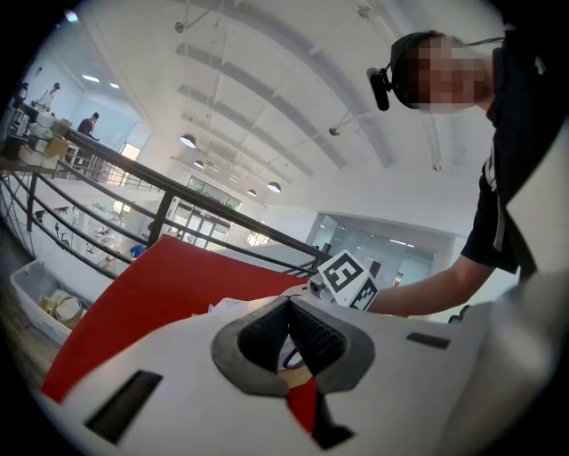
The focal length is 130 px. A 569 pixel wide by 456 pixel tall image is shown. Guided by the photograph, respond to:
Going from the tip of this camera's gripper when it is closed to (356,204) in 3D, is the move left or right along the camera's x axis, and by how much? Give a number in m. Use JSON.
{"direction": "right", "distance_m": 1.803}

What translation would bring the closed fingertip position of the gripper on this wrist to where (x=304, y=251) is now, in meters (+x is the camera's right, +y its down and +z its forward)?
(0.159, 0.184, 1.135)

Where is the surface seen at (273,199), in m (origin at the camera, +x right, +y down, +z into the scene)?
(-0.744, -1.527, 7.273)

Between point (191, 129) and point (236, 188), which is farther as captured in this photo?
point (236, 188)

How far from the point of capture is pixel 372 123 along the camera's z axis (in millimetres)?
2057

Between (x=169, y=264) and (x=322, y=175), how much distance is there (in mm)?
5114

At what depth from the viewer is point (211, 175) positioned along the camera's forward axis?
648.0 centimetres

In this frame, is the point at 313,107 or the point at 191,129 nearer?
the point at 313,107

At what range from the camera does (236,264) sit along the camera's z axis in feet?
2.633

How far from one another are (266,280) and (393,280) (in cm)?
432.2

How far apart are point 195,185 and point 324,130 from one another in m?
6.832

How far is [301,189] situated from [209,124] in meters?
4.624

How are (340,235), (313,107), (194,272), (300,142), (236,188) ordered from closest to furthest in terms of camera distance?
(194,272), (313,107), (300,142), (340,235), (236,188)

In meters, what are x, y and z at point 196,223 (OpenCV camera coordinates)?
(-5.044, -0.195, 6.596)

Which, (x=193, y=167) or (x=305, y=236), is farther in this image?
(x=193, y=167)

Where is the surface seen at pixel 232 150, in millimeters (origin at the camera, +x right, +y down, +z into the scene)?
(-2672, -3722, 5798)

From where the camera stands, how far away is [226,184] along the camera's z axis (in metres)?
6.966

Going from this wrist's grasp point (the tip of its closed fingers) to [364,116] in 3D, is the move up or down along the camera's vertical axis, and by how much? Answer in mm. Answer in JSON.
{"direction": "up", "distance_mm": 1883}

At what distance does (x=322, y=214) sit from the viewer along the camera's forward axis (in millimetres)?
4571

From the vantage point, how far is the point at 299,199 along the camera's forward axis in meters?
5.308

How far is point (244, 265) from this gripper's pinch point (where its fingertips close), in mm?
792

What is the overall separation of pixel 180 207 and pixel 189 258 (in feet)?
25.520

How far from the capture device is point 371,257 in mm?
4071

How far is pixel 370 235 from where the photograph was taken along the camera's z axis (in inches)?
172.23

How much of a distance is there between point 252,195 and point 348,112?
6.351 meters

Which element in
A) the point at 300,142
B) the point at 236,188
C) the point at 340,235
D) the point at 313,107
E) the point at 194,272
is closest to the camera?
the point at 194,272

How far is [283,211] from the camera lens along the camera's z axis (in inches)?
247.44
